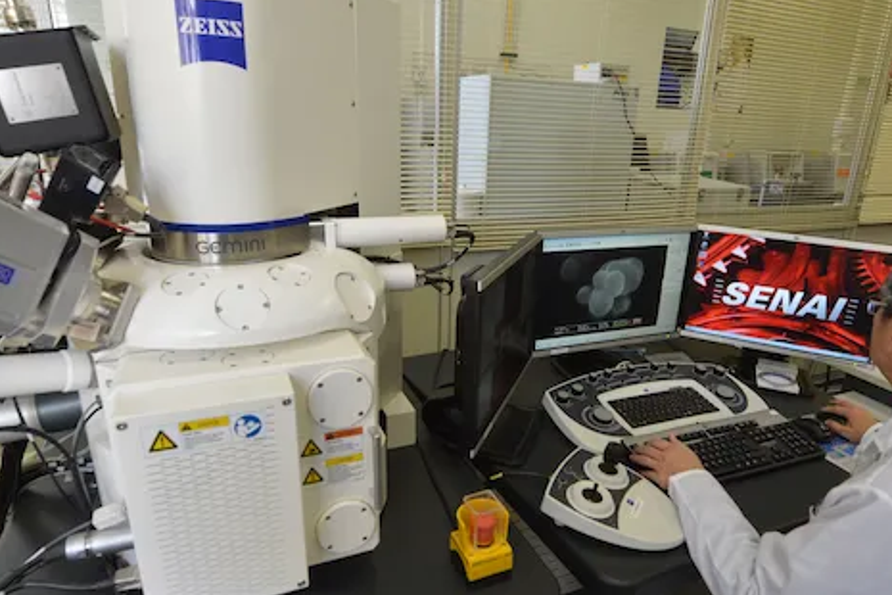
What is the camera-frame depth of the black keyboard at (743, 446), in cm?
125.6
